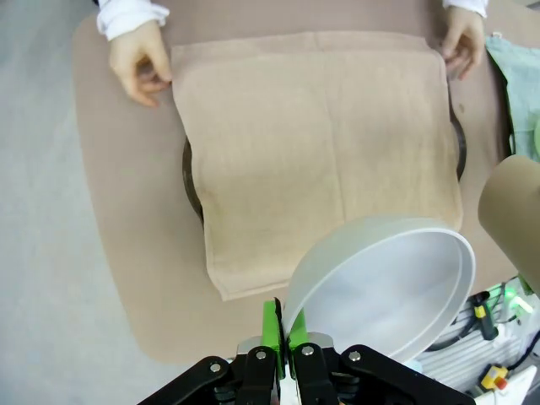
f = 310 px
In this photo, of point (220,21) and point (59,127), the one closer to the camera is point (220,21).
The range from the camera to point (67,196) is 104.5 cm.
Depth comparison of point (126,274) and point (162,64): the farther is point (126,274).
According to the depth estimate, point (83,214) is 107.2 cm from the camera.
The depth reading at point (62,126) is 99.3 cm.
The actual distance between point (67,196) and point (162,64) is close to 98.3 cm.
